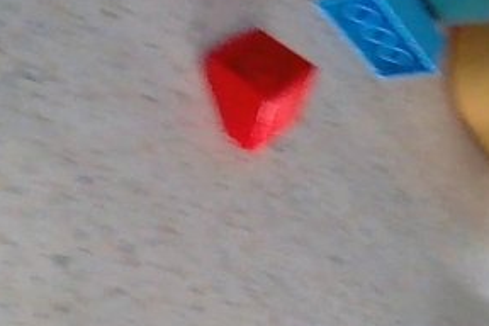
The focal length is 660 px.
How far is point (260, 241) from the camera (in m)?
0.288
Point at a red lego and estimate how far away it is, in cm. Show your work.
Location: (258, 82)
Endpoints: (226, 43), (290, 125)
Size in pixels = sqrt((290 - 226)**2 + (125 - 43)**2) = 104 px
Real size ~ 4.1 cm
Depth = focal length * real size / size in pixels = 660 * 4.1 / 104 = 26.0 cm
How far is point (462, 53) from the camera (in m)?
0.373
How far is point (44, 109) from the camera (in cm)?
21.2
